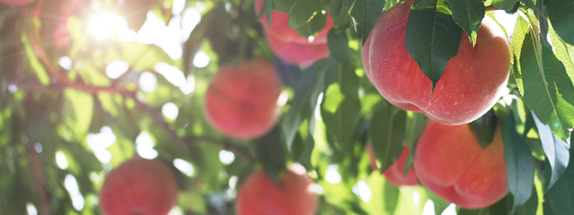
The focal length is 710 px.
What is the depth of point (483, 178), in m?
0.579
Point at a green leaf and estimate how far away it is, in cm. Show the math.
Position in the image: (517, 163)
Edges: (509, 113), (524, 203)
Apparent span = sqrt((524 - 509)**2 + (203 - 113)**2) = 91 px
Real span ~ 6.9 cm
Distance = focal length * real span / apparent span = 710 * 6.9 / 91 = 53.8 cm
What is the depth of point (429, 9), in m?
0.432
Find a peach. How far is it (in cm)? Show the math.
Position in the image: (460, 165)
Edges: (418, 140), (506, 193)
Apparent span = sqrt((506 - 418)**2 + (193 - 140)**2) = 103 px
Real span ~ 8.6 cm
Distance = focal length * real span / apparent span = 710 * 8.6 / 103 = 59.3 cm
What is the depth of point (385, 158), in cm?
62.2
